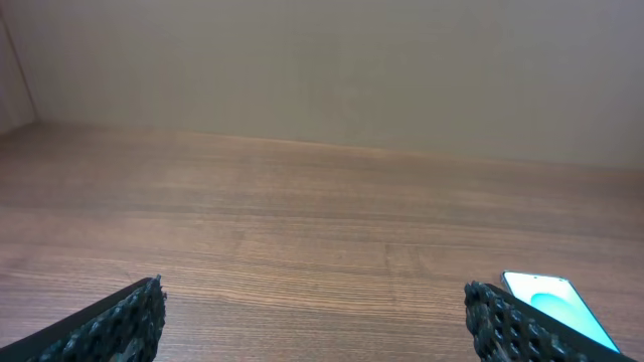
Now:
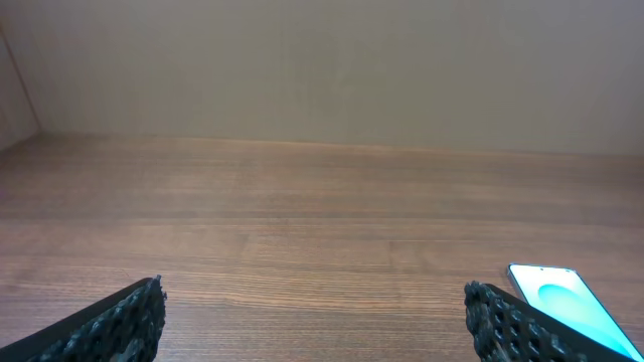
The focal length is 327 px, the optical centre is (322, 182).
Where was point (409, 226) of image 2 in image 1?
[405, 230]
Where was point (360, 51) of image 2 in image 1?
[363, 54]
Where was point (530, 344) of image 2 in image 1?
on the gripper
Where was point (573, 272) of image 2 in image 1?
[566, 281]
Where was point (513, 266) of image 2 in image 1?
[507, 274]
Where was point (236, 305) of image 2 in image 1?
[231, 302]
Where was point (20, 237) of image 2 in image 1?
[13, 226]
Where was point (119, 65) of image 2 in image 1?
[120, 57]
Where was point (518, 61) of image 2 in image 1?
[519, 71]
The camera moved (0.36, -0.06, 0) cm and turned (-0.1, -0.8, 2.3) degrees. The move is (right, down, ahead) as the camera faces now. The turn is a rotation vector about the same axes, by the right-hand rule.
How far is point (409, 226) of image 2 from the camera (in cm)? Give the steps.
In image 1: (405, 230)
Lens distortion: small
With the camera's turn undone = (405, 230) rotated by (0.1, 0.8, -2.3) degrees = (412, 226)
Parallax in x = 412 - 409 = 3 px, too small to triangulate
Depth ≈ 41.4 cm
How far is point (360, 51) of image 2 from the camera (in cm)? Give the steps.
In image 1: (363, 54)
Lens distortion: small
With the camera's turn undone = (363, 54) rotated by (0.1, 0.8, -2.3) degrees = (362, 51)
Parallax in x = 362 - 360 = 2 px, too small to triangulate
Depth ≈ 55.5 cm
